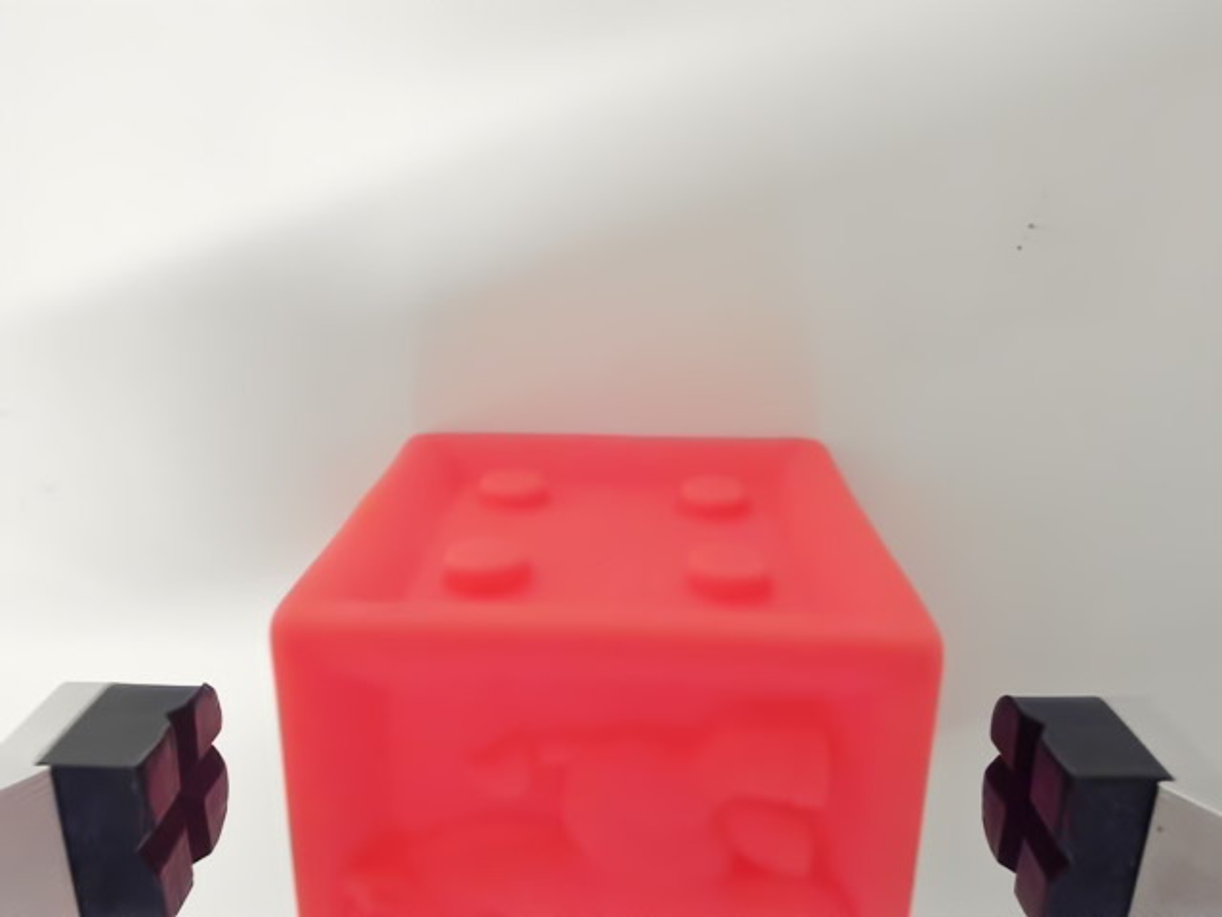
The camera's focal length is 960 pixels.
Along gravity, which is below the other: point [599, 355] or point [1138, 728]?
It's point [599, 355].
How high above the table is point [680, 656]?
It's 4.8 centimetres up.
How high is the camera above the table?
The camera is at 12.1 centimetres.
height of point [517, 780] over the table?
It's 4.9 centimetres up.
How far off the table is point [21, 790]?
It's 4.9 centimetres up.
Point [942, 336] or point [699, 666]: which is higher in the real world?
It's point [699, 666].
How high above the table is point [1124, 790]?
Its height is 4.6 centimetres.
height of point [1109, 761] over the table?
It's 4.3 centimetres up.
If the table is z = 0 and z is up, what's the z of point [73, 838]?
Its height is 4.7 centimetres.
